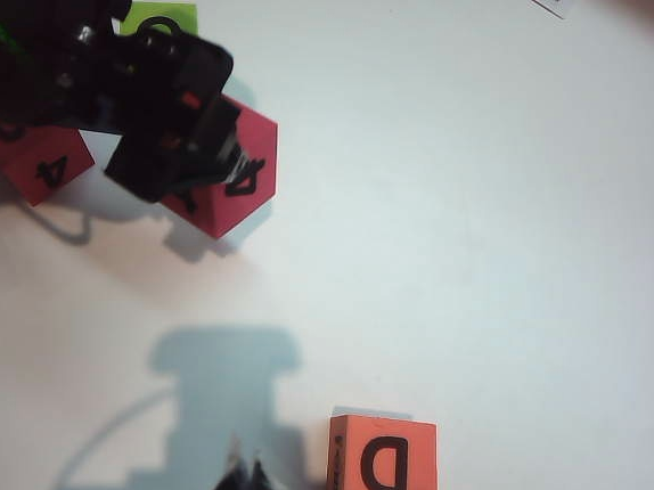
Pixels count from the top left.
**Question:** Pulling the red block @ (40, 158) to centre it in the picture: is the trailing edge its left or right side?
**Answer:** left

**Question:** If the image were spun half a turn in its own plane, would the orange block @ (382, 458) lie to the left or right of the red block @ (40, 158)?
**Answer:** left

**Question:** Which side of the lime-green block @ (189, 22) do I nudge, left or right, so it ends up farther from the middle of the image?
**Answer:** right

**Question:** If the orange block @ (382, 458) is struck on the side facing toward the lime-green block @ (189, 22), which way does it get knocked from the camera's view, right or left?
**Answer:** right

